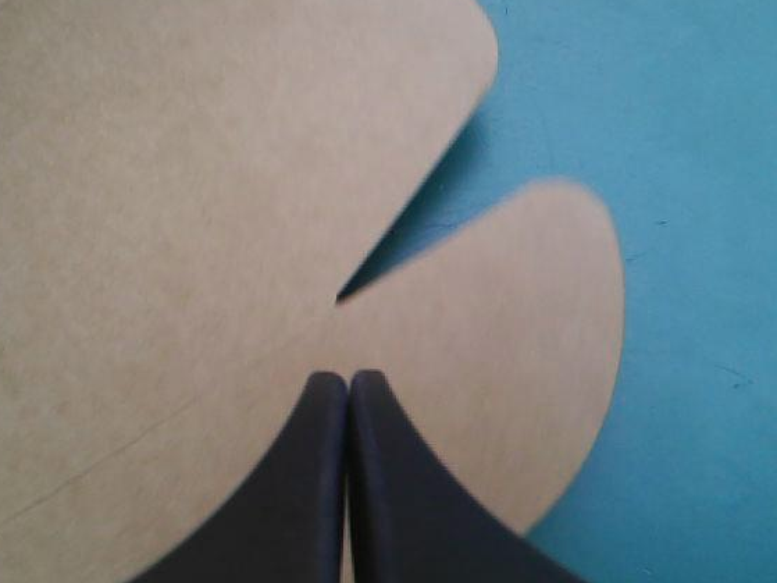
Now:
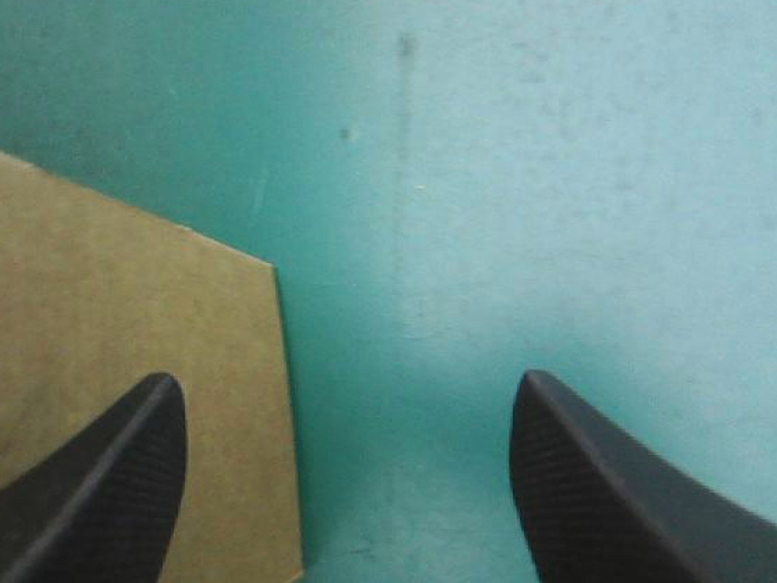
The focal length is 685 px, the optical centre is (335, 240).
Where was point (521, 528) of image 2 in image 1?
on the gripper
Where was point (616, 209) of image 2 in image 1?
out of view
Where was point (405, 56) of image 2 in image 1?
out of view
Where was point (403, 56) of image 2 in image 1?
out of view
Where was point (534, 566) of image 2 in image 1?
on the gripper
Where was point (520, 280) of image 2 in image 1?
out of view
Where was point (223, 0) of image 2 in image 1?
out of view
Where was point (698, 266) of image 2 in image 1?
out of view
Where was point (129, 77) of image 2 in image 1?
out of view
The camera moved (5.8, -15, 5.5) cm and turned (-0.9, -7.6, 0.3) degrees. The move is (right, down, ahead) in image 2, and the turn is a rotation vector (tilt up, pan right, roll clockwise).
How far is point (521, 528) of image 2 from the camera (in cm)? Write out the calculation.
In image 1: it moves with the camera, so can't triangulate
Depth: about 10.7 cm
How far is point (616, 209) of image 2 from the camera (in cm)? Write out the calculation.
In image 1: out of view, so can't triangulate
Depth: about 21.8 cm
